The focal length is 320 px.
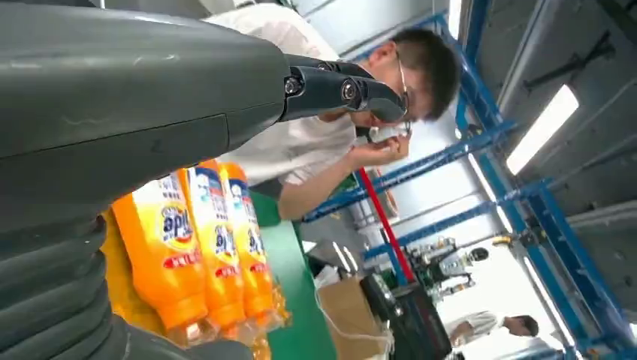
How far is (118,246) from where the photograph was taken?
1.275ft

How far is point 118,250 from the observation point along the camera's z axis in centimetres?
38.7

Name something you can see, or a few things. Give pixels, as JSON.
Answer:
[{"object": "detergent bottle", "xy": [197, 247]}]

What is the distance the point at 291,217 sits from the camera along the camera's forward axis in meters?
0.944

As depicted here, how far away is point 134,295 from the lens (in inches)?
15.11

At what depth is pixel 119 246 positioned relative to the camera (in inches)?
15.34

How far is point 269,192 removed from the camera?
91.6 centimetres
